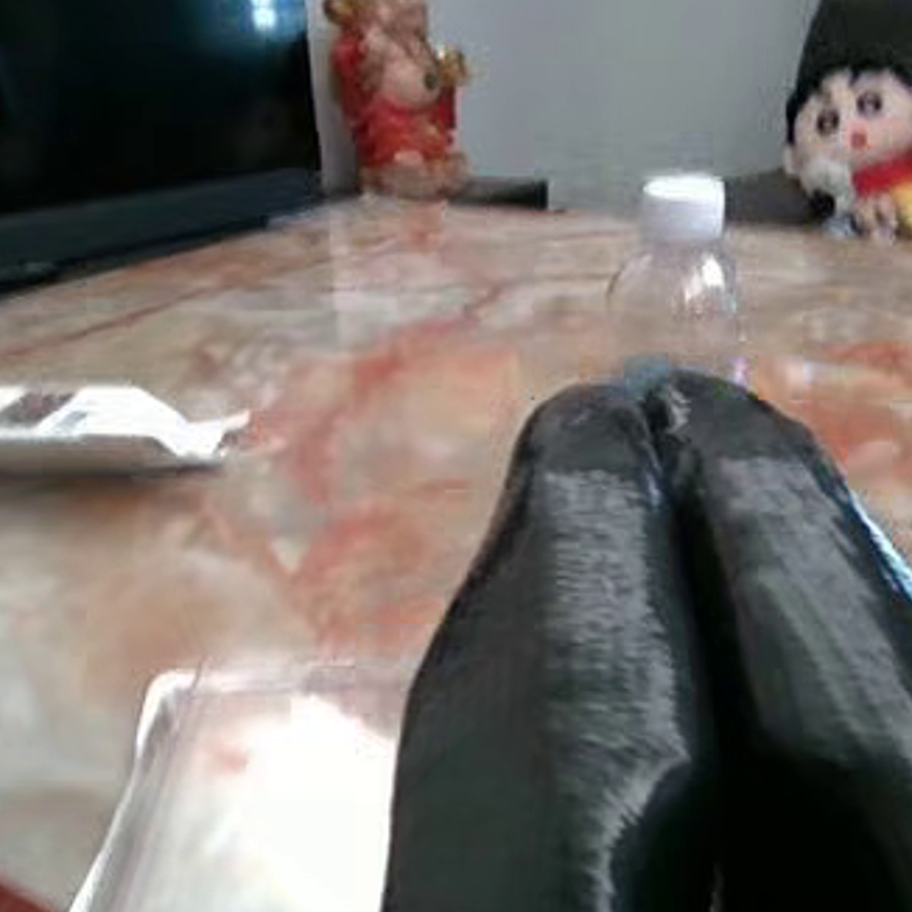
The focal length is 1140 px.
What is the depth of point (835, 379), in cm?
61.6
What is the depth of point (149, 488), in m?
0.508
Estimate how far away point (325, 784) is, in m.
0.314
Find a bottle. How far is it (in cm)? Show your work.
Position in the image: (675, 303)
Edge pixels: (616, 278), (734, 278)
Apparent size = 734 - 616 = 118 px
Actual size: about 4.1 cm
Depth = focal length * actual size / apparent size = 1140 * 4.1 / 118 = 39.6 cm
